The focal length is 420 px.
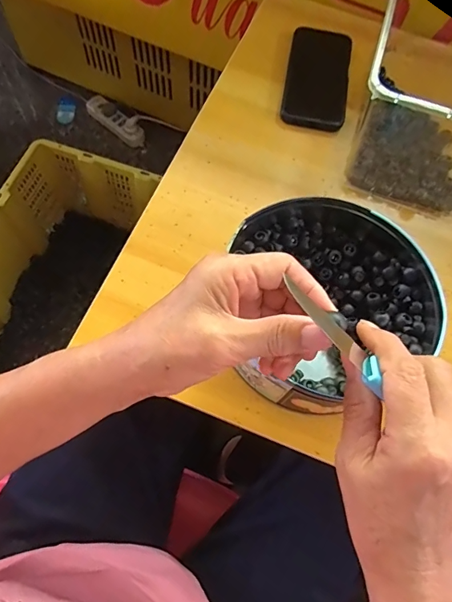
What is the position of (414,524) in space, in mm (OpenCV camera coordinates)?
(94, 112, 211)

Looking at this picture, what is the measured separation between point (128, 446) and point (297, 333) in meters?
0.312

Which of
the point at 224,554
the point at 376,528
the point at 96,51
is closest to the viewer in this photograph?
the point at 376,528

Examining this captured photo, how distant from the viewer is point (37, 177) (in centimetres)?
86.1

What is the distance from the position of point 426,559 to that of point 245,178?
0.396 meters

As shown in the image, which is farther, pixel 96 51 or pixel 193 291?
pixel 96 51

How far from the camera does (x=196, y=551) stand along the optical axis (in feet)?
1.626

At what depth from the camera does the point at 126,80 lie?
42.08 inches

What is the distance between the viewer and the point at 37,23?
1019mm

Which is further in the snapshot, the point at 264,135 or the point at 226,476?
the point at 226,476

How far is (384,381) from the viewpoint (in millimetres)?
228

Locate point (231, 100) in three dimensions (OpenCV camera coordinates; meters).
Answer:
(0.007, -0.246, 0.518)

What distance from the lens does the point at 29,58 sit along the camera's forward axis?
1.172m

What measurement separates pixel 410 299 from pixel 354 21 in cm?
42.7

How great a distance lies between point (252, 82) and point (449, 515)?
1.651 feet

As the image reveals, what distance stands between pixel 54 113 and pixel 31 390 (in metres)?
1.118

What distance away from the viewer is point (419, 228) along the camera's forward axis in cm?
47.9

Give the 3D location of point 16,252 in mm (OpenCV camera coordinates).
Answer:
(-424, -99, 854)

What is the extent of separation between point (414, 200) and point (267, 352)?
0.337 metres

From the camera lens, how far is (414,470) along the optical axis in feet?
0.679

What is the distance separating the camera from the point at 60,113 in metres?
1.158

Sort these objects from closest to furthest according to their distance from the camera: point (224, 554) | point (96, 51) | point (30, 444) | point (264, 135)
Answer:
point (30, 444) → point (224, 554) → point (264, 135) → point (96, 51)

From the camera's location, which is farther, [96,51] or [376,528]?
[96,51]
